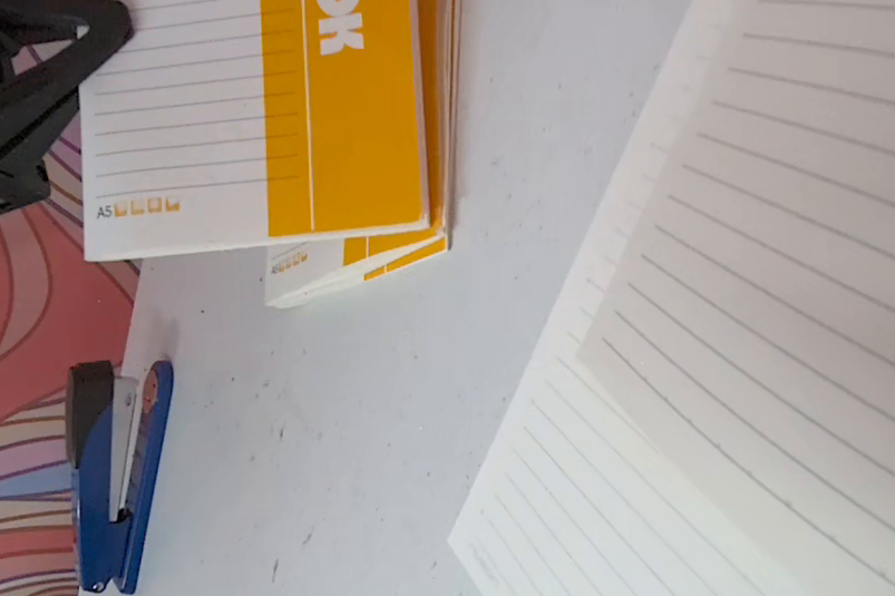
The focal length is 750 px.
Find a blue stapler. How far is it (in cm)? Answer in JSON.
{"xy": [113, 409], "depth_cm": 50.3}
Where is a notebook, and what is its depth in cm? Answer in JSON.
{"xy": [253, 107], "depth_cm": 30.3}
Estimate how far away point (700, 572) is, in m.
0.19
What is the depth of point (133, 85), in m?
0.31
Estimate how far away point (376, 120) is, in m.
0.30
